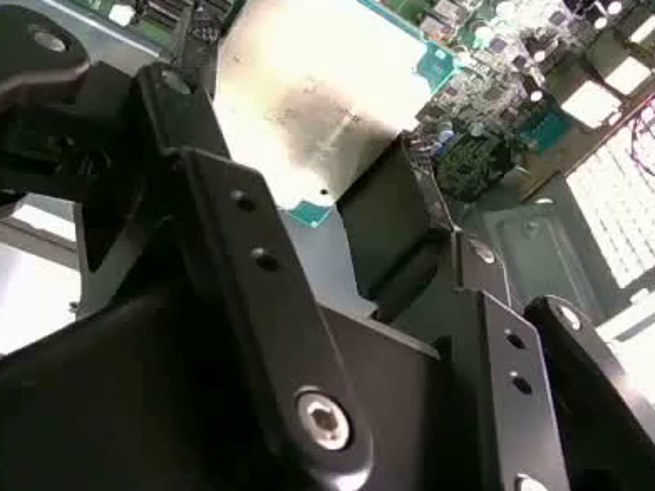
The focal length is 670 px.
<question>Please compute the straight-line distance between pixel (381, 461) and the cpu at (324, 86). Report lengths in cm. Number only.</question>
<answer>9.3</answer>
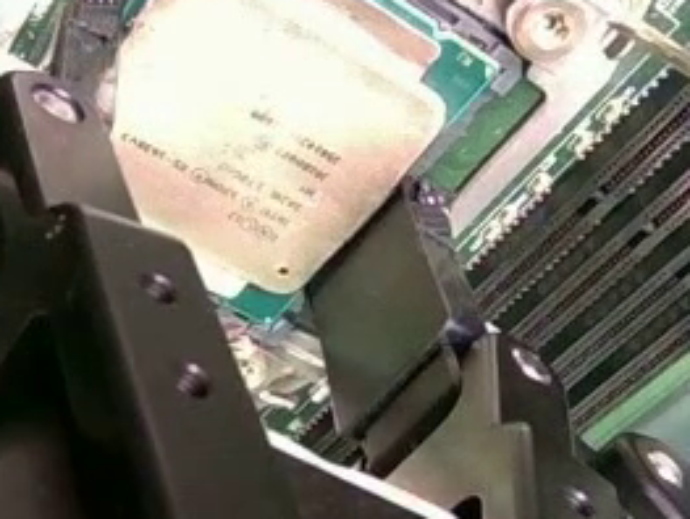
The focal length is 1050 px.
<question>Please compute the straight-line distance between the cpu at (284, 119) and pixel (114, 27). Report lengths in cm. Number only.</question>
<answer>2.6</answer>
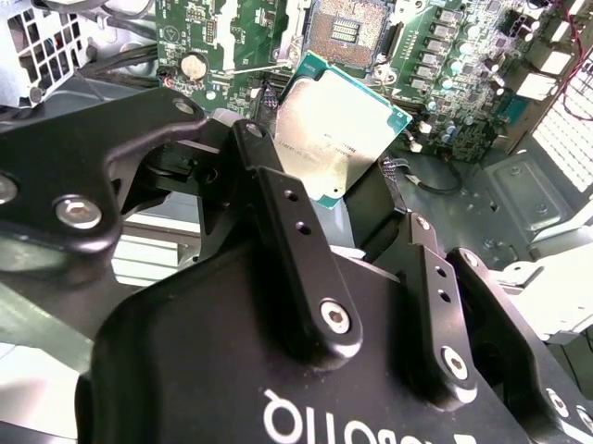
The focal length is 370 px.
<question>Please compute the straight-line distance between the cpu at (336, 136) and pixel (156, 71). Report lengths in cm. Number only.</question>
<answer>24.8</answer>
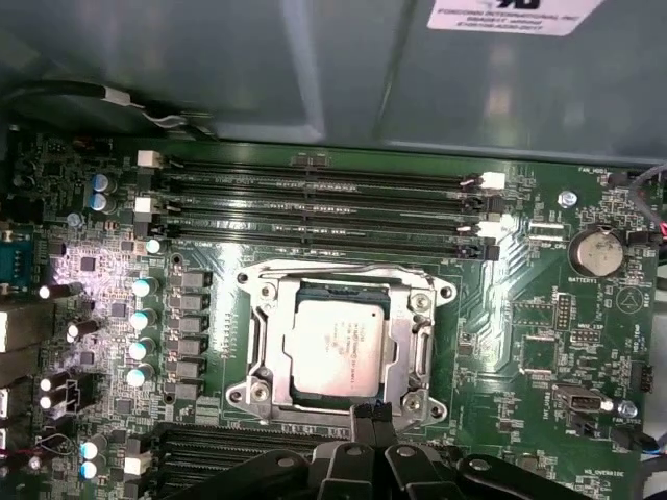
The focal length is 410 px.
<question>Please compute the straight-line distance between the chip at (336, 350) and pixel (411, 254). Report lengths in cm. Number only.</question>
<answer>5.5</answer>
